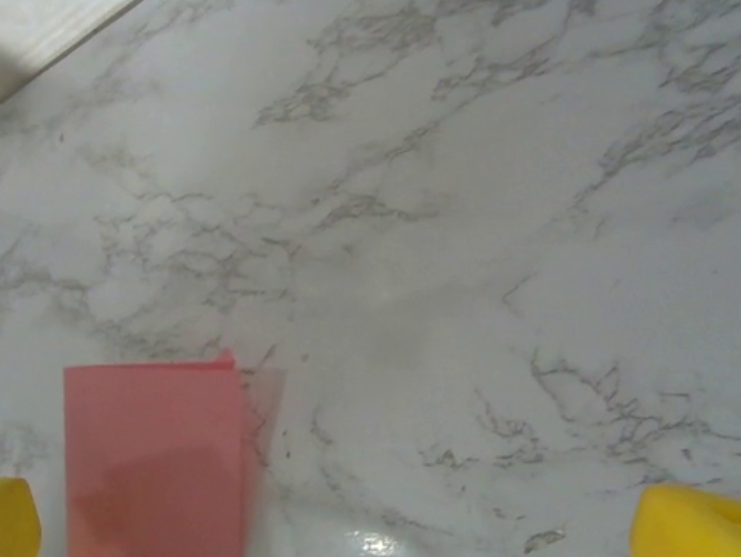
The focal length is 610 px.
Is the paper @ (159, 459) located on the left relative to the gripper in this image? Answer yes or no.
Yes
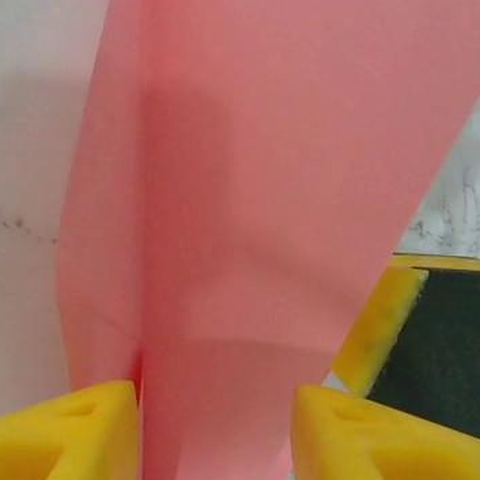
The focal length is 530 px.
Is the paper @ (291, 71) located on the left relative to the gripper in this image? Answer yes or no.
No
